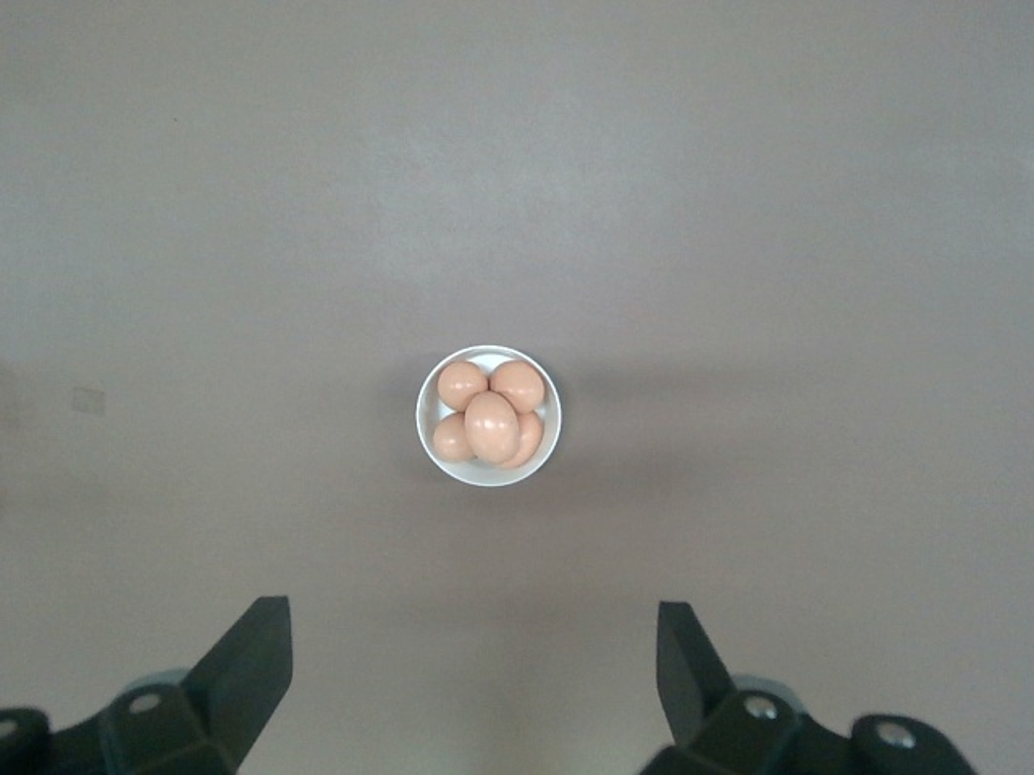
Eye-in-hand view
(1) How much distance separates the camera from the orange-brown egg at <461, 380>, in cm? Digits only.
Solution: 50.5
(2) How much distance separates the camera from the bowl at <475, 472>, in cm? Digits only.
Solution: 53.3
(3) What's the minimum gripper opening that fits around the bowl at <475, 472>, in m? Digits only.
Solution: 0.121
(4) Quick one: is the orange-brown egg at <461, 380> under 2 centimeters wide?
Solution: No
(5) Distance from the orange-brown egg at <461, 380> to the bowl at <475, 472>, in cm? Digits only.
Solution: 8.3
